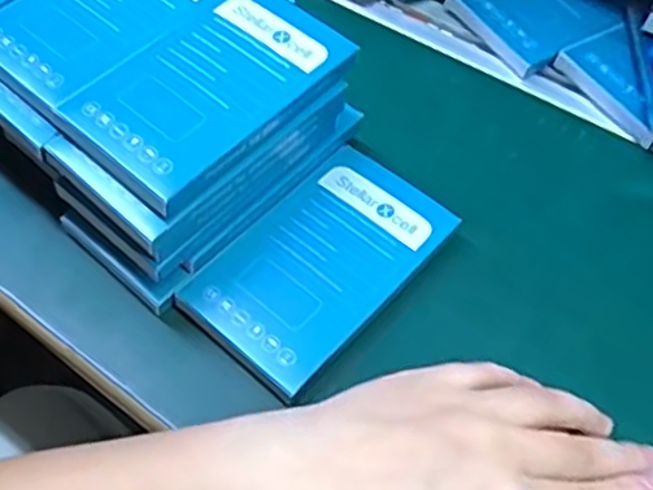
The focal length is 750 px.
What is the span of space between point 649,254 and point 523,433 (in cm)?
15.4

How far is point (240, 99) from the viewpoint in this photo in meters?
0.349

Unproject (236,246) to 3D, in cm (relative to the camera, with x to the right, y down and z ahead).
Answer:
(-4.7, 0.1, 38.5)

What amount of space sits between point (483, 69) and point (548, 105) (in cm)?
4.6

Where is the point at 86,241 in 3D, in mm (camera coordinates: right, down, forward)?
(-129, -2, 392)

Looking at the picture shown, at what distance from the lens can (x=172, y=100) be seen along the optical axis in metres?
0.345

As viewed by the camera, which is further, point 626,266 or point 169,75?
point 626,266

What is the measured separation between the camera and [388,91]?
467 mm

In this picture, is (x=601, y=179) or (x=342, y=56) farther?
(x=601, y=179)

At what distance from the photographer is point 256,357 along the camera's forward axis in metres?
0.356

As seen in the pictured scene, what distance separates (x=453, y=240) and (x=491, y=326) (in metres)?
0.049

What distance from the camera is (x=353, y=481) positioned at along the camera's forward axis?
28.7 cm

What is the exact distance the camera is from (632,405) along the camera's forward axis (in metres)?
0.375

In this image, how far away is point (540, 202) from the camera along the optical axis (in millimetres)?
436

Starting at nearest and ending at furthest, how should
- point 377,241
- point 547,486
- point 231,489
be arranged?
point 231,489 → point 547,486 → point 377,241

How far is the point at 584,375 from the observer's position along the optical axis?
0.384m

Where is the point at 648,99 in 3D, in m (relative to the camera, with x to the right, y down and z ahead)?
(0.180, -0.084, 0.458)

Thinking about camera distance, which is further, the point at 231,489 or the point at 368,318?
the point at 368,318

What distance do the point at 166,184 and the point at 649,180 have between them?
11.20 inches

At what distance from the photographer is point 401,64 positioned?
0.490m

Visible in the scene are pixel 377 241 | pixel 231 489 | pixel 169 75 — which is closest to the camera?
pixel 231 489

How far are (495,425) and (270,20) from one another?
0.220 m

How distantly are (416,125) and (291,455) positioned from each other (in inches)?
9.26
